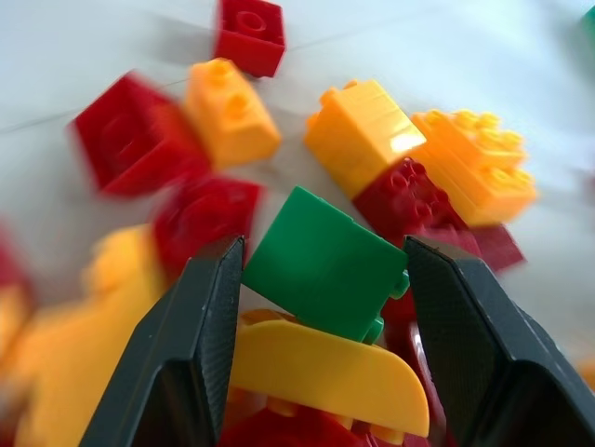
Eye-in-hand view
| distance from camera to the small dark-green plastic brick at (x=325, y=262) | 10 cm |
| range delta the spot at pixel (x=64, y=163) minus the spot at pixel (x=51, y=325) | 4 cm |
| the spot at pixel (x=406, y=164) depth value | 16 cm |
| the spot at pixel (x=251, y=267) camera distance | 10 cm |
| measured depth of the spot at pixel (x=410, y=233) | 15 cm |
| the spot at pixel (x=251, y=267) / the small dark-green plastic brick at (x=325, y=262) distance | 2 cm |
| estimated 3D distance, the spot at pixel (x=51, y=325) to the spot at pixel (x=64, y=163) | 6 cm |
